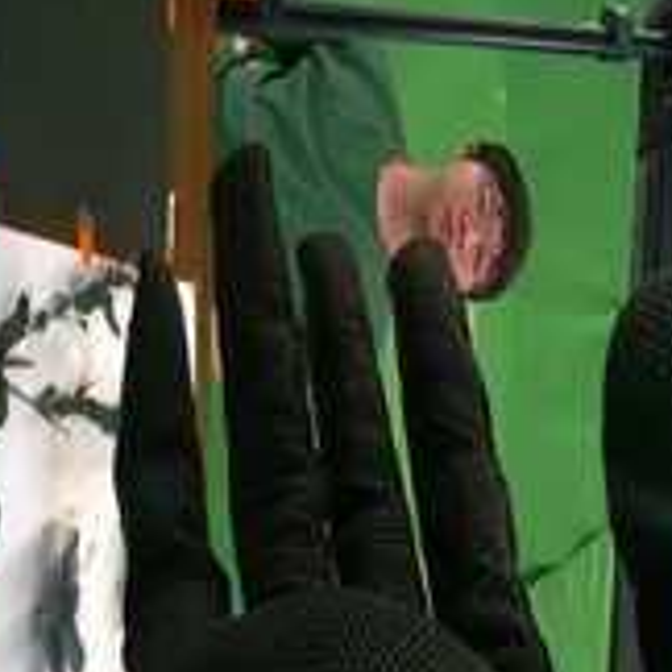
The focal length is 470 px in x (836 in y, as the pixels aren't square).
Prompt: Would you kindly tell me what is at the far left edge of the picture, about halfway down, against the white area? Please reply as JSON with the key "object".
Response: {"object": "dark green leaves on a stem"}

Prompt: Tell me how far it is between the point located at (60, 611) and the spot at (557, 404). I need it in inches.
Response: 57.1 in

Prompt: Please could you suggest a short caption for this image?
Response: Black fingers before a green screen

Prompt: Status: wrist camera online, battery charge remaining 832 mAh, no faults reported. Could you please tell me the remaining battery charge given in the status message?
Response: 832 mAh

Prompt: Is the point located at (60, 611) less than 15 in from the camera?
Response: yes

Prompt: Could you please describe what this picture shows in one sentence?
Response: The picture, which appears turned on its side, shows black textured robotic or gloved fingers in front of a person in a dark green top, with a bright green backdrop behind them.

